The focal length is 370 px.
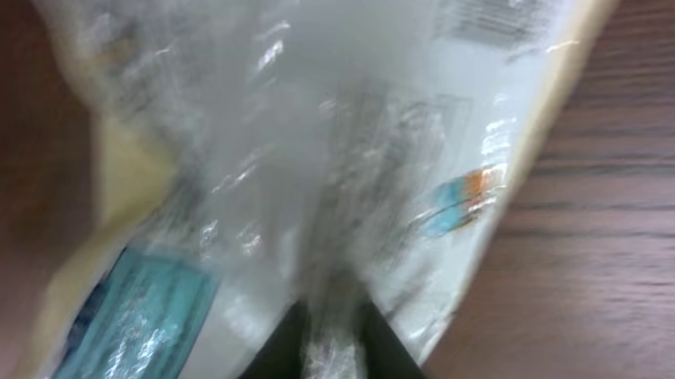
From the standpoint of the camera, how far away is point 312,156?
0.10m

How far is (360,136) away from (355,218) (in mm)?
22

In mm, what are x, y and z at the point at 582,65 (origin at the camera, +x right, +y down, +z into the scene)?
(59, -30, 88)

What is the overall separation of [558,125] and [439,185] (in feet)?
0.11

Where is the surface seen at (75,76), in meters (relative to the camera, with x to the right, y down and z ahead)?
(-0.083, -0.036, 0.114)

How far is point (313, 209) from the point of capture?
102 mm

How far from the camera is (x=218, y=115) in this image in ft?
0.32

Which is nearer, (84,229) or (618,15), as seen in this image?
(618,15)

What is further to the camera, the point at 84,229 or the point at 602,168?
the point at 84,229

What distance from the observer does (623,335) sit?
0.375ft

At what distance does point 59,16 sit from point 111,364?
102mm

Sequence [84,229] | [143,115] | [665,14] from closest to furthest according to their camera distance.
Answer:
[665,14] → [143,115] → [84,229]

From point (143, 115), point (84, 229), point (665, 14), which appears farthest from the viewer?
point (84, 229)

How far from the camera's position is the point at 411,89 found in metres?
0.09

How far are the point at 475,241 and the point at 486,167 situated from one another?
0.075 ft

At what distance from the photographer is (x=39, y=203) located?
138 millimetres

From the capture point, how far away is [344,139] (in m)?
0.10

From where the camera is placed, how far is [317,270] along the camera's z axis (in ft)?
0.35

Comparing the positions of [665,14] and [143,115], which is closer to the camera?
[665,14]

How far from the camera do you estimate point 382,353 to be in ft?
0.22

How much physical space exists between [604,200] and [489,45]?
0.05m

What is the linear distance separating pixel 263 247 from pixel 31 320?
0.467 ft

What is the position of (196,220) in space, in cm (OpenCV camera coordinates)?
(-4.1, 0.9, 10.7)
